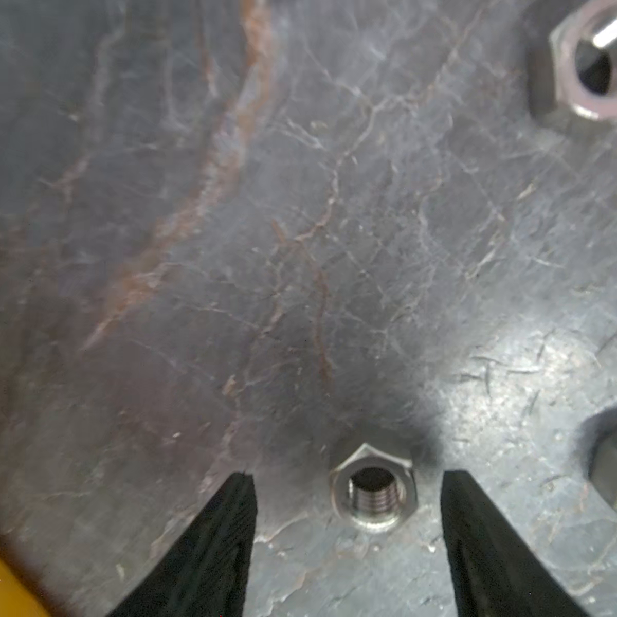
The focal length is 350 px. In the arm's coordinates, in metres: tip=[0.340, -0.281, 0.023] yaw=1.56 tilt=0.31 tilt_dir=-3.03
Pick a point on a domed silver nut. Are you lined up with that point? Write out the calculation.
Domed silver nut: pixel (599, 65)
Spot straight below the gripper: (342, 481)
Gap right in the image ≈ 0.062 m
Gap up in the image ≈ 0.103 m
Image right, in the arm's axes = (cos(yaw), sin(yaw)) = (cos(1.56), sin(1.56)) = (0.011, 1.000)
Image up, in the arm's axes = (-sin(yaw), cos(yaw)) = (-1.000, 0.011)
Move = gap right × image right + gap up × image up = 0.062 × (0.011, 1.000) + 0.103 × (-1.000, 0.011) = (-0.102, 0.063) m
Target = tip + move = (0.340, -0.281) + (-0.102, 0.063) = (0.238, -0.218) m
Distance to move = √((-0.102)² + 0.063²) = 0.120 m
Lined up (within 0.02 m)? 0.120 ≥ 0.02, so no
